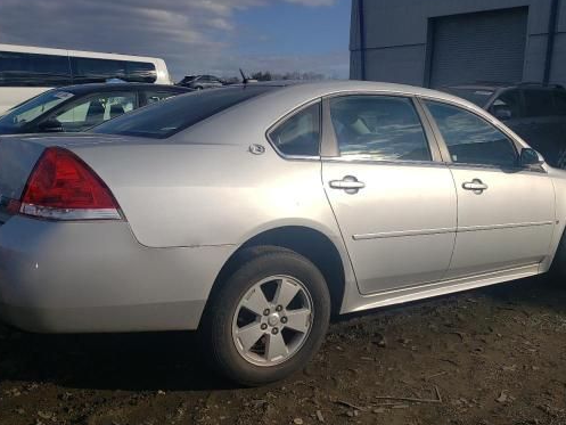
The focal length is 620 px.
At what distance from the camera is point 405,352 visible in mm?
3562

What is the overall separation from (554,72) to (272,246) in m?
15.2

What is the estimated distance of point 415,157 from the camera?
368 cm

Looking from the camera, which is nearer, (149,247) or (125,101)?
(149,247)

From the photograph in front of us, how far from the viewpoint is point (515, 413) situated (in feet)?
9.39

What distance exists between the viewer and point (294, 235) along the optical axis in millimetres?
3179

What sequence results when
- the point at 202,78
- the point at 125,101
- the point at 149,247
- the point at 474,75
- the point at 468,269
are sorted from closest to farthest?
the point at 149,247, the point at 468,269, the point at 125,101, the point at 474,75, the point at 202,78

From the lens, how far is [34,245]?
101 inches

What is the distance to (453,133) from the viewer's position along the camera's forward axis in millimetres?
3959

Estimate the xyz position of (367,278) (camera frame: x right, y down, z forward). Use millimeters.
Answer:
(470, 369, 3407)

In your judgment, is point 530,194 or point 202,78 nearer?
point 530,194

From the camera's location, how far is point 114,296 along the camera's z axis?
266cm

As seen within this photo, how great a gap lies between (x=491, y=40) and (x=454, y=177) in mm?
15663

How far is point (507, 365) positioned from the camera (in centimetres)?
340

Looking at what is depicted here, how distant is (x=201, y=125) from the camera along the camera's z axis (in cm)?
309

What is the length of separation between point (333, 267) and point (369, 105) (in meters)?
1.00

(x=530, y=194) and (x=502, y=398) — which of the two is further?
(x=530, y=194)

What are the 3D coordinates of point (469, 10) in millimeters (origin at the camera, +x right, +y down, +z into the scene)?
(5477, -5908, 17910)

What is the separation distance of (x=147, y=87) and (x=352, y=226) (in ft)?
15.2

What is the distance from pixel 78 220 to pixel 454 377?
2069 mm

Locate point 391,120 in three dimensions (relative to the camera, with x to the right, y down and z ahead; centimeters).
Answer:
(65, -56, 370)

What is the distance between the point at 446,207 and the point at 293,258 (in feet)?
3.79

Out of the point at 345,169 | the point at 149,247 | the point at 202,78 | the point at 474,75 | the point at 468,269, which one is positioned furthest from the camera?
the point at 202,78
